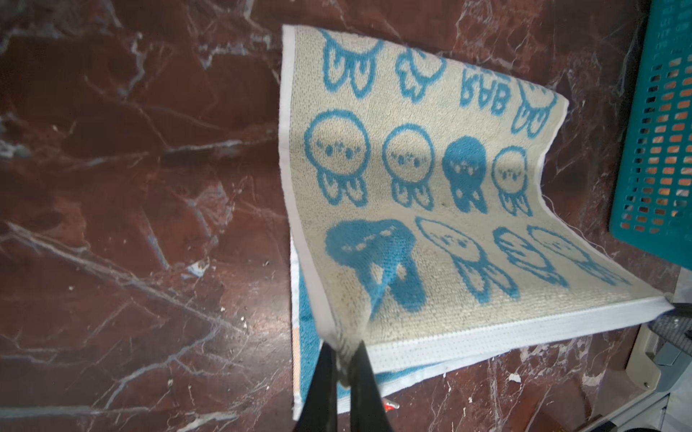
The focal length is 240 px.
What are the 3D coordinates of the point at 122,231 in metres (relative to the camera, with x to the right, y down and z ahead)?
(-0.135, 0.009, 0.147)

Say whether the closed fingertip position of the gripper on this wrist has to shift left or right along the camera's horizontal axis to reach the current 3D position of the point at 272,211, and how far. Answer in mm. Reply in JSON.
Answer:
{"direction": "left", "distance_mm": 51}

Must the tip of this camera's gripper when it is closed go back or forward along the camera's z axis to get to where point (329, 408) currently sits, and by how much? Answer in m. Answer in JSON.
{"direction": "back", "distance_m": 0.032}

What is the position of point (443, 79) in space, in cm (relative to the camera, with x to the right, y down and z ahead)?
(7.5, -9.6, 18.4)

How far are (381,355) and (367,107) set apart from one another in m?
0.142

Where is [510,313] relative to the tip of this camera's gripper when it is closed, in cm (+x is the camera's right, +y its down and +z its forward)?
(8.6, -0.4, 3.0)

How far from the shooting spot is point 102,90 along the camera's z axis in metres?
0.134

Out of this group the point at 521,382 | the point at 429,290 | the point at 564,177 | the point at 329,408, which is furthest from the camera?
the point at 521,382

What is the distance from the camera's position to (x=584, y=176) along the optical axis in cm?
29.2

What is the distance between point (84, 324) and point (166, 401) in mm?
73

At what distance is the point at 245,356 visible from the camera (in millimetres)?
185

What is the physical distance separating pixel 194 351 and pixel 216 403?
0.149ft

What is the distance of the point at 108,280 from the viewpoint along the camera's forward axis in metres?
0.149

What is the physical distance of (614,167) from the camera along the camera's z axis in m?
0.309

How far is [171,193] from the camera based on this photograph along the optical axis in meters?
0.152

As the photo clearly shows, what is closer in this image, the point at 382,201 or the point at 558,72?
the point at 382,201

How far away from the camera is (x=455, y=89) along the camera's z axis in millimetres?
190

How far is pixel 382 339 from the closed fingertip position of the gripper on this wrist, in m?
0.017

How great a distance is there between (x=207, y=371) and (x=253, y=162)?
0.146 metres

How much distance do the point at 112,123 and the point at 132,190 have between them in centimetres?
3.6

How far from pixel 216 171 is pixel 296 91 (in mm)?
71

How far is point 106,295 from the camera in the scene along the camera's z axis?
0.491ft

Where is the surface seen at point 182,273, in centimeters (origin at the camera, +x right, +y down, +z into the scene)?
(-10.8, 3.6, 16.2)

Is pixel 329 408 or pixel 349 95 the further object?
pixel 349 95

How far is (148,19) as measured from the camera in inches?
5.32

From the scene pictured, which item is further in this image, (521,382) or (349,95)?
(521,382)

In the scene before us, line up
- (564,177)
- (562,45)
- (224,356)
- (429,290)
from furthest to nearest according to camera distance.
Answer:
1. (564,177)
2. (562,45)
3. (224,356)
4. (429,290)
